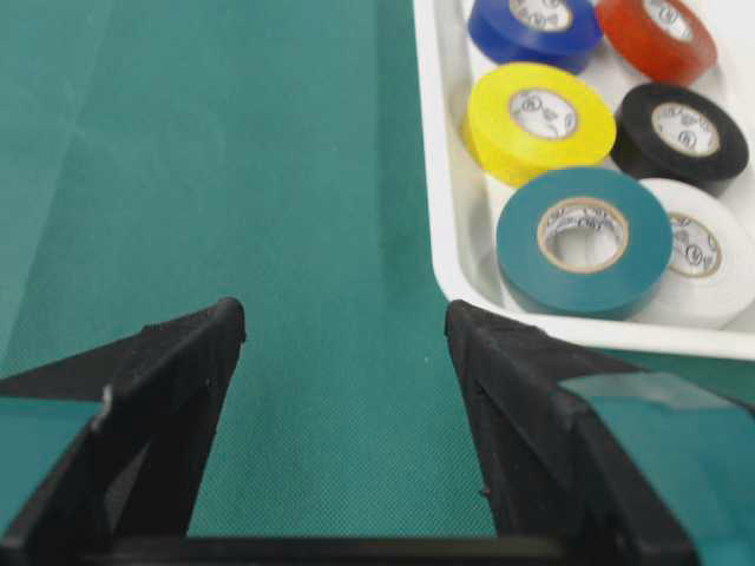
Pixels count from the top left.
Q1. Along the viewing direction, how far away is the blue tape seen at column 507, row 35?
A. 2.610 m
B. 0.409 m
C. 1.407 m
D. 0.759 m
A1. B. 0.409 m

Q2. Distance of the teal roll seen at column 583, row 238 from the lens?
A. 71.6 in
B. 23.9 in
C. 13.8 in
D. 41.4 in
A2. C. 13.8 in

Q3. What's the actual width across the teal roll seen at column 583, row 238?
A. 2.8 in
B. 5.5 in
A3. A. 2.8 in

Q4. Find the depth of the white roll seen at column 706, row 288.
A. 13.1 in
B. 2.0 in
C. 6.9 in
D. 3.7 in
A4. A. 13.1 in

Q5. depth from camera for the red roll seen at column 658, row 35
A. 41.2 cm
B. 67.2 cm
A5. A. 41.2 cm

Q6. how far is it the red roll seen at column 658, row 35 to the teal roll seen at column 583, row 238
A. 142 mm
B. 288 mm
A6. A. 142 mm

